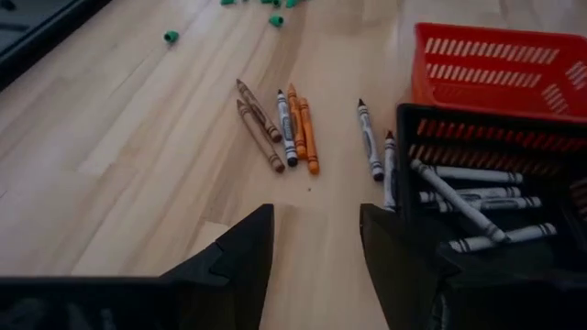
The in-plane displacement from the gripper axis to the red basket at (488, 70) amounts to 7.0 inches to the right and 1.8 inches up.
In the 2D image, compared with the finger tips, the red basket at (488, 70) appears higher.
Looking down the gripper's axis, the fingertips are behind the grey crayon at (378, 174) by 4.9 inches.
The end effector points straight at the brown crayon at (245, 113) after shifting 2.3 inches to the left and 0.3 inches up.
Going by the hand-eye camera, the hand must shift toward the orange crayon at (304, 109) up.
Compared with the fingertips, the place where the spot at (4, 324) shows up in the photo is lower.
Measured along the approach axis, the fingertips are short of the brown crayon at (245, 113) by 7.0 inches.
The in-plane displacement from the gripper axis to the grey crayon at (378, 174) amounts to 2.2 inches to the right and 1.2 inches down.
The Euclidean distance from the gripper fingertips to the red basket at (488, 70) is 10.9 inches.
